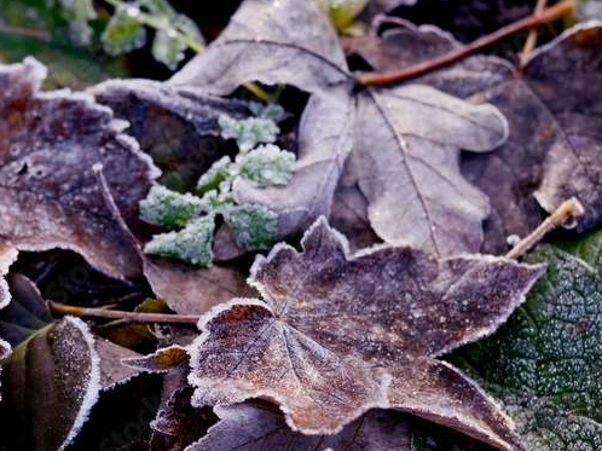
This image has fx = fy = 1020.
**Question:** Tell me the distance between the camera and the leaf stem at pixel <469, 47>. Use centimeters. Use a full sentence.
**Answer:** Along the camera's viewing axis, the leaf stem at pixel <469, 47> is 17.9 cm out.

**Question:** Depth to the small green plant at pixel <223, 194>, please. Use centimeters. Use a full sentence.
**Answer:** The small green plant at pixel <223, 194> lies at roughly 15.6 cm from the camera.

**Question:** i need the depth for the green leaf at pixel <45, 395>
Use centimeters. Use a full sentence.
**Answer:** The distance from the camera to the green leaf at pixel <45, 395> comes out to 14.4 cm.

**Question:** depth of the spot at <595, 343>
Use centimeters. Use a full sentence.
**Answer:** From where the picture was taken, the spot at <595, 343> is about 14.8 cm away.

